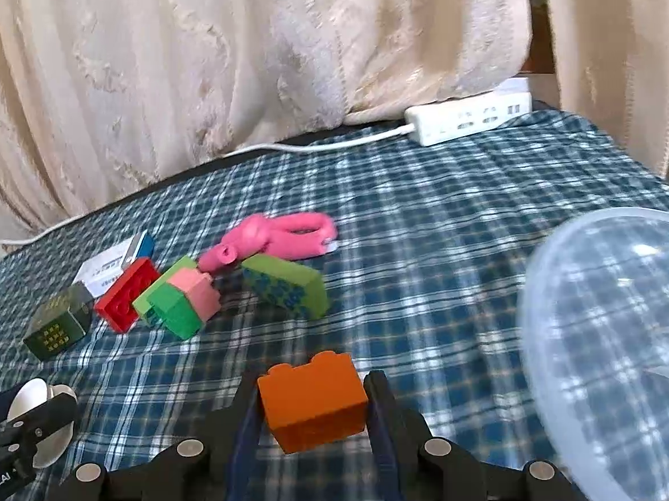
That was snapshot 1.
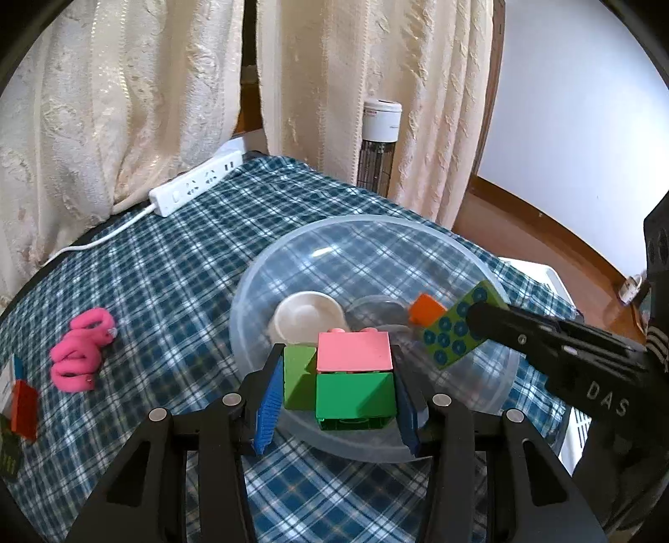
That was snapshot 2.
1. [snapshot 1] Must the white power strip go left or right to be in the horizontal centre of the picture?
Left
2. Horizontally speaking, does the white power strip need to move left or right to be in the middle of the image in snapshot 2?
Right
